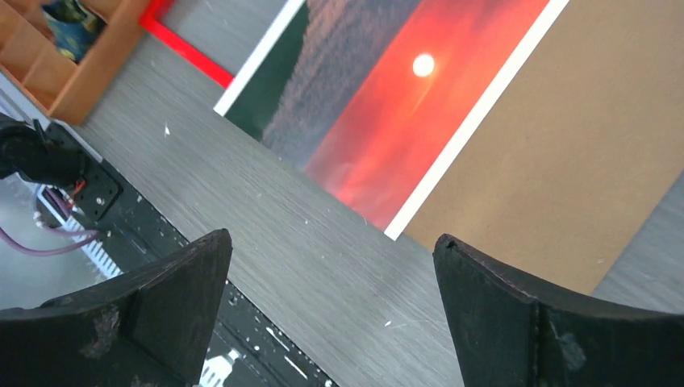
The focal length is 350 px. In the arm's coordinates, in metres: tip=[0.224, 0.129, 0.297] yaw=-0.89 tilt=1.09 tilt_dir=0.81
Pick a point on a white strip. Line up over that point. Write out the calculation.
White strip: at (402, 214)
Spot straight below the gripper: (390, 257)
Offset right in the picture ~ 0.017 m
Offset up in the picture ~ 0.052 m
Picture right, in the arm's axes = (cos(yaw), sin(yaw)) = (cos(-0.89), sin(-0.89)) = (0.629, -0.777)
Picture up, in the arm's axes = (-sin(yaw), cos(yaw)) = (0.777, 0.629)
Move = offset right * picture right + offset up * picture up = 0.017 * (0.629, -0.777) + 0.052 * (0.777, 0.629) = (0.051, 0.019) m
New position = tip + move = (0.224, 0.129) + (0.051, 0.019) = (0.275, 0.148) m
Distance to move = sqrt(0.051**2 + 0.019**2) = 0.054 m
Lined up already (within 0.02 m)? 0.054 >= 0.02, so no
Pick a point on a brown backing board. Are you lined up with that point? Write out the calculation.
Brown backing board: at (566, 168)
Spot straight below the gripper: (390, 257)
Offset right in the picture ~ 0.197 m
Offset up in the picture ~ 0.094 m
Picture right, in the arm's axes = (cos(yaw), sin(yaw)) = (cos(-0.89), sin(-0.89)) = (0.629, -0.777)
Picture up, in the arm's axes = (-sin(yaw), cos(yaw)) = (0.777, 0.629)
Move = offset right * picture right + offset up * picture up = 0.197 * (0.629, -0.777) + 0.094 * (0.777, 0.629) = (0.197, -0.094) m
New position = tip + move = (0.224, 0.129) + (0.197, -0.094) = (0.421, 0.035) m
Distance to move = sqrt(0.197**2 + (-0.094)**2) = 0.218 m
Lined up (within 0.02 m)? 0.218 >= 0.02, so no
